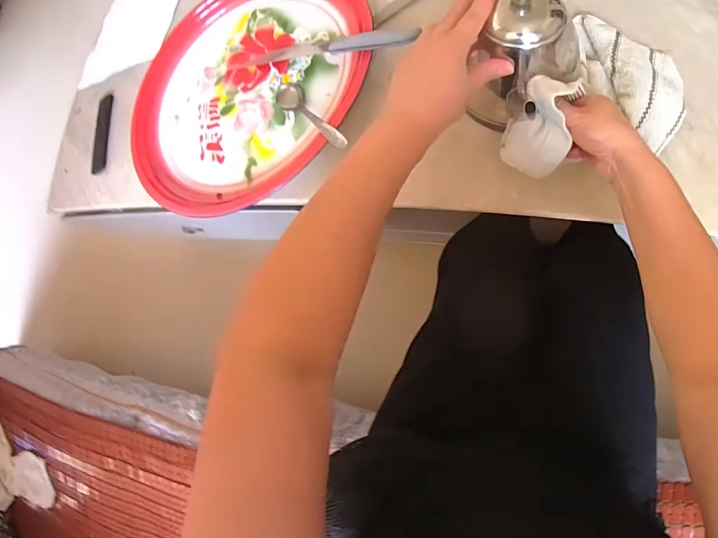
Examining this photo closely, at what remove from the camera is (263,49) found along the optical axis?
0.561 m

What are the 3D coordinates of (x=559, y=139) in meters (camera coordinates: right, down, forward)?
(0.179, -0.125, 0.360)

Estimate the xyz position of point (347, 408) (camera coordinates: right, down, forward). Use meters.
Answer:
(-0.027, 0.242, 0.740)

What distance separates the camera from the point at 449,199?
51.1 centimetres

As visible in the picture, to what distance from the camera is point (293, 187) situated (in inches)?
19.42

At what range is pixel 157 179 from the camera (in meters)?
0.559

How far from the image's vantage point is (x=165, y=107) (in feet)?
2.006

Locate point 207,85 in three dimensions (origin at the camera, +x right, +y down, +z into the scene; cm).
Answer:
(-24.3, -26.9, 58.6)

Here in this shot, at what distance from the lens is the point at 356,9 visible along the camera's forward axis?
1.629ft

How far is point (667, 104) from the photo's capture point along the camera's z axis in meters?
0.373

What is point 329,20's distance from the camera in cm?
54.1

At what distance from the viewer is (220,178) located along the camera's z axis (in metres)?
0.564
